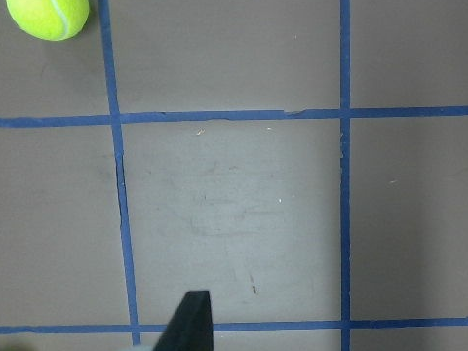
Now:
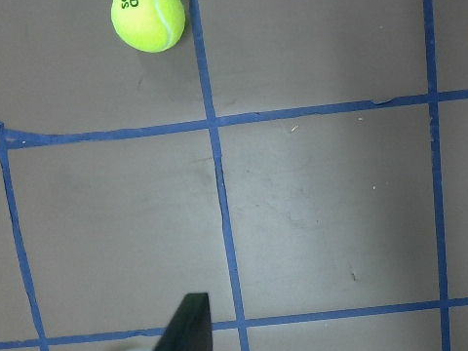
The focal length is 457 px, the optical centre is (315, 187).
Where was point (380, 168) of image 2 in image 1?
[287, 180]
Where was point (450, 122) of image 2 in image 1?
[362, 140]
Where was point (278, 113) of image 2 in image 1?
[184, 115]
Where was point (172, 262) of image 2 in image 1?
[65, 260]
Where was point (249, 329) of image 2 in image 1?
[143, 334]
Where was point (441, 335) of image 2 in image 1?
out of view
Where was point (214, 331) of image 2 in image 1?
[107, 334]
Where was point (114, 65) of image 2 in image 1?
[16, 50]
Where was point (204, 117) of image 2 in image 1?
[107, 112]
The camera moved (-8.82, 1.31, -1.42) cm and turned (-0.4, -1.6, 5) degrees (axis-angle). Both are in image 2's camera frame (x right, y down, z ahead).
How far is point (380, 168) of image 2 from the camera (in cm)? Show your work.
Same point in image 1: (287, 180)
Lens distortion: small
Corrected for the turn = (287, 180) rotated by (0.4, 1.6, -5) degrees = (299, 179)
Parallax in x = 299 - 380 = -81 px
Pixels from centre = 299 - 315 = -16 px
Depth = (focal length * move right - pixels from centre * move ahead) / parallax = (457 * (-8.82) - (-16) * (-1.42)) / (-81) = (-4030.74 - 22.72) / (-81) = -4053.46 / (-81) = 50.0 cm
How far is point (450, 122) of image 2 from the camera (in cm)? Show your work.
Same point in image 1: (362, 140)
Lens distortion: small
Corrected for the turn = (362, 140) rotated by (0.4, 1.6, -5) degrees = (371, 132)
Parallax in x = 371 - 450 = -79 px
Pixels from centre = 371 - 315 = 56 px
Depth = (focal length * move right - pixels from centre * move ahead) / parallax = (457 * (-8.82) - 56 * (-1.42)) / (-79) = (-4030.74 - (-79.52)) / (-79) = -3951.22 / (-79) = 50.0 cm
